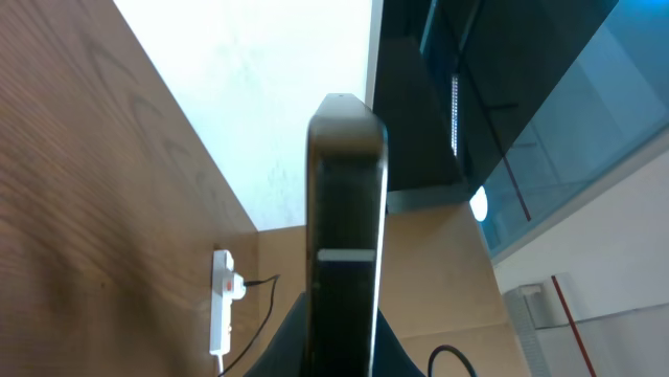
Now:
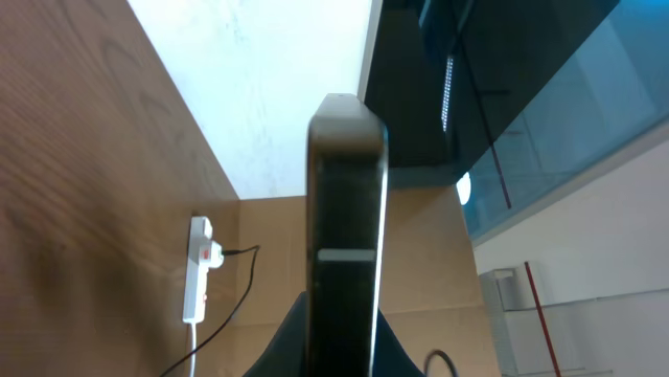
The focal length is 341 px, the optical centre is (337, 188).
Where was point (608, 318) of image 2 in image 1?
[651, 331]
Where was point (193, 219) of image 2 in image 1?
[216, 252]
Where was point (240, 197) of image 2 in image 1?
[258, 229]
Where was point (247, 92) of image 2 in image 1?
[259, 130]
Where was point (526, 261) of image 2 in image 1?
[553, 275]
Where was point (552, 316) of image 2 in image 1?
[587, 332]
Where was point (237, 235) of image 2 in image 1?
[257, 265]
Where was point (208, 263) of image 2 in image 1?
[231, 295]
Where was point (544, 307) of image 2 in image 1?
[577, 322]
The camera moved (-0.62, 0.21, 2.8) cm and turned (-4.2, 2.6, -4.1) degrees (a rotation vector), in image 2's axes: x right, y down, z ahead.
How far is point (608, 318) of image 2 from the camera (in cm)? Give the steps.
In image 1: (651, 331)
Lens distortion: small
Corrected for the turn = (651, 331) rotated by (4.2, -2.6, 4.1) degrees = (606, 318)
Parallax in x = 606 - 608 = -2 px, too small to triangulate
Depth by eye ≈ 277.6 cm
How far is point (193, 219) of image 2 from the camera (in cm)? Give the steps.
In image 1: (216, 252)
Lens distortion: small
Corrected for the turn = (216, 252) rotated by (4.2, -2.6, 4.1) degrees = (196, 218)
Parallax in x = 196 - 193 = 3 px, too small to triangulate
Depth by eye ≈ 70.0 cm
